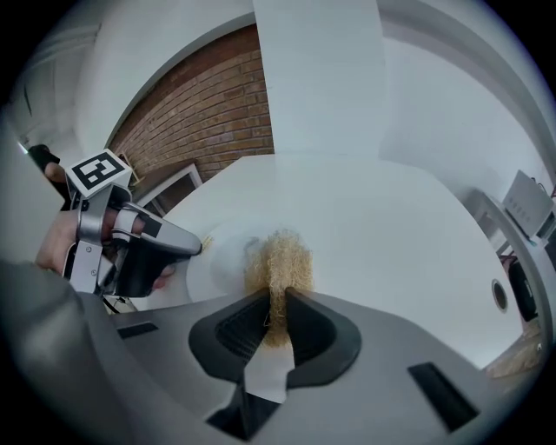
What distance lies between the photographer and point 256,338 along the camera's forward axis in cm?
7.7

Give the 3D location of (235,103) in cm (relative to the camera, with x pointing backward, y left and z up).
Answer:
(-53.9, 23.1, 63.0)

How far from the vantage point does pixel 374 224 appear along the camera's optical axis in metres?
0.18

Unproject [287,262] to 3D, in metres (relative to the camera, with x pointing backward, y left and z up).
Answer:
(-0.108, -0.007, -0.034)

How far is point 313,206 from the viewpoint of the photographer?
8.98 inches

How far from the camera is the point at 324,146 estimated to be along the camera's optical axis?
43.6cm

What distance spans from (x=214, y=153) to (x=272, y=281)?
3.122ft

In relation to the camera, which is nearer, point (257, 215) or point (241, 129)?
point (257, 215)

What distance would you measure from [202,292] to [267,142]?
2.437 ft

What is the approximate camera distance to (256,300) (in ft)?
0.27

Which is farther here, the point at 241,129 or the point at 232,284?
the point at 241,129

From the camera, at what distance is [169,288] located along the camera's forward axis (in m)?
0.14

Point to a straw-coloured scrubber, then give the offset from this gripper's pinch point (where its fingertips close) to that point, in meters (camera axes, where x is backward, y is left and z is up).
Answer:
[279, 256], offset (-0.002, -0.007, 0.024)

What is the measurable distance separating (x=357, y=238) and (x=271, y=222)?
13.0 cm

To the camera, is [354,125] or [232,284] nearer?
[232,284]

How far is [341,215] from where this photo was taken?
20.2 cm

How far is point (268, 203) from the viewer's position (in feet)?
0.81

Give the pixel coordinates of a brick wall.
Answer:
(208, 104)

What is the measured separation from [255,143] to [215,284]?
2.464 feet
